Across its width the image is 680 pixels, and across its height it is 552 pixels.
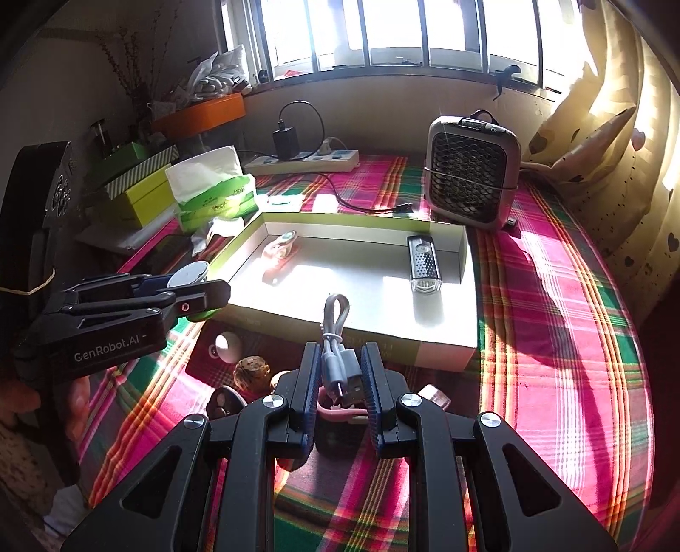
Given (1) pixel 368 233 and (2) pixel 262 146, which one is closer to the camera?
(1) pixel 368 233

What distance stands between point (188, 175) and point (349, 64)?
0.484m

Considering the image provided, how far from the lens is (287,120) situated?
60.4 centimetres

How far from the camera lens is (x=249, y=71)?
1.774ft

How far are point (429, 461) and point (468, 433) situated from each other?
0.022 m

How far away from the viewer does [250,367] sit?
0.544 feet

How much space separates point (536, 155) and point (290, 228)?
20.26 inches

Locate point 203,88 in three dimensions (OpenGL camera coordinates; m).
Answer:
(-0.331, 0.485, -0.445)

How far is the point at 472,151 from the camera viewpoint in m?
0.236

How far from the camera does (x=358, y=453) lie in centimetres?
14.2

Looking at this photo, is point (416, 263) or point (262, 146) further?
point (262, 146)

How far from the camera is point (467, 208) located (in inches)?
11.00

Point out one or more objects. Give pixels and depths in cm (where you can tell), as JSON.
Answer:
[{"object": "black bike light", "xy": [422, 265], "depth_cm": 22.4}, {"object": "walnut", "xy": [251, 374], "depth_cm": 16.4}, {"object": "pink bottle", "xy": [279, 246], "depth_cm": 27.8}, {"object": "coiled grey USB cable", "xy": [335, 339]}]

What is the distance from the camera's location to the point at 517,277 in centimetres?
23.1

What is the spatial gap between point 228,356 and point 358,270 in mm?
148

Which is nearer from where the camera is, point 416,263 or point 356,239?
point 416,263

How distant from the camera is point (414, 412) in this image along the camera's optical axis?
0.073 metres

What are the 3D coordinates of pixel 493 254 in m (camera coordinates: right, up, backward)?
(0.176, 0.034, -0.257)
